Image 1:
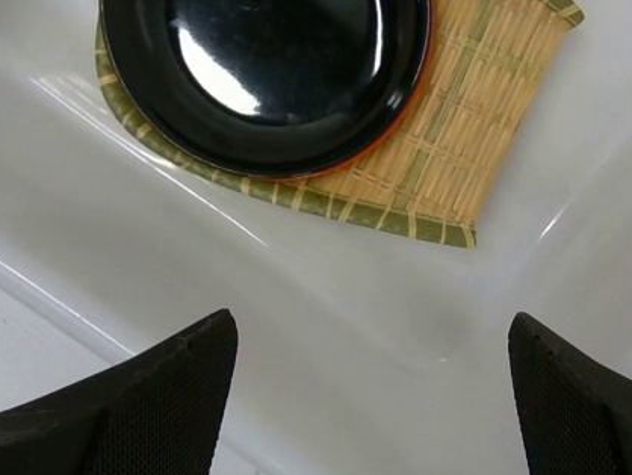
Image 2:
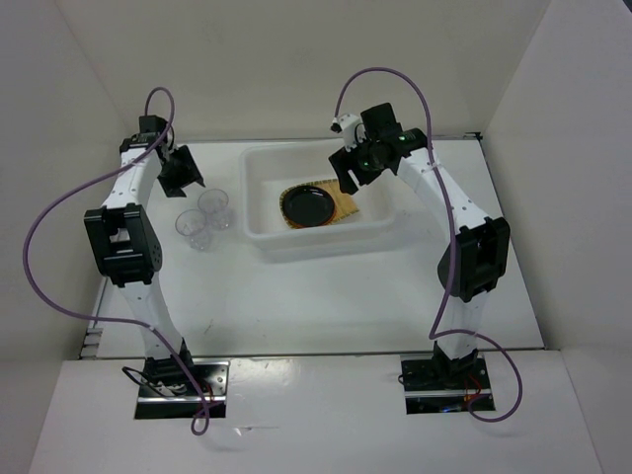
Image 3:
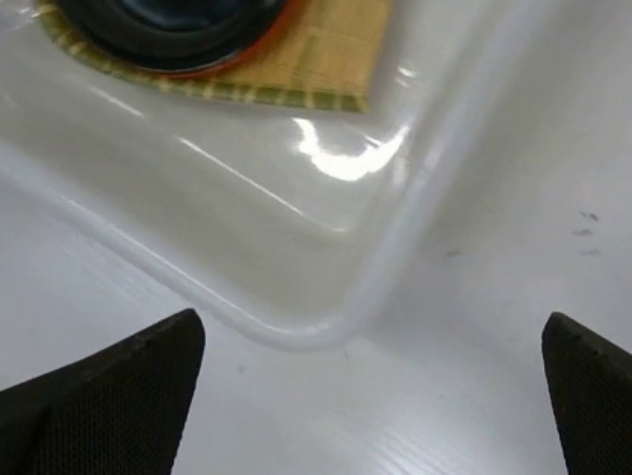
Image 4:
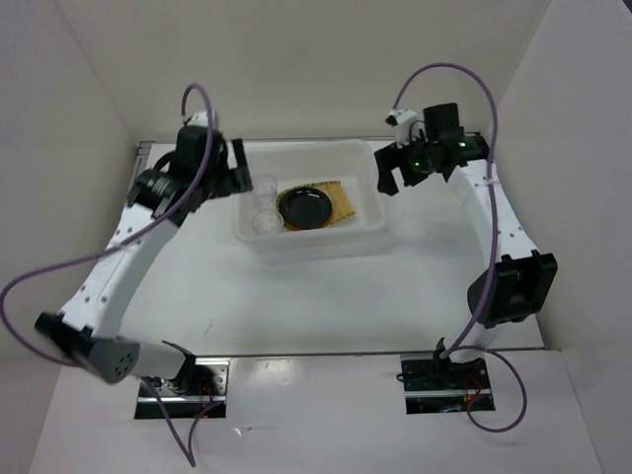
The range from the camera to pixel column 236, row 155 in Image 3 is 38 cm.
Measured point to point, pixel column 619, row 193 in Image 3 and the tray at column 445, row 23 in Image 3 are 15 cm apart.
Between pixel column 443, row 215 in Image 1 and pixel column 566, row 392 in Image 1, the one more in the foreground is pixel column 566, row 392 in Image 1.
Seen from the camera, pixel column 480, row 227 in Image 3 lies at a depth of 36 cm.
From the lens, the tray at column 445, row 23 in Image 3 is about 35 cm away.
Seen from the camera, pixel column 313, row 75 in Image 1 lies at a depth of 29 cm.
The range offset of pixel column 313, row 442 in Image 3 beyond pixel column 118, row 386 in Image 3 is 29 cm.
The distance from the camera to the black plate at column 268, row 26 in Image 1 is 29 cm.
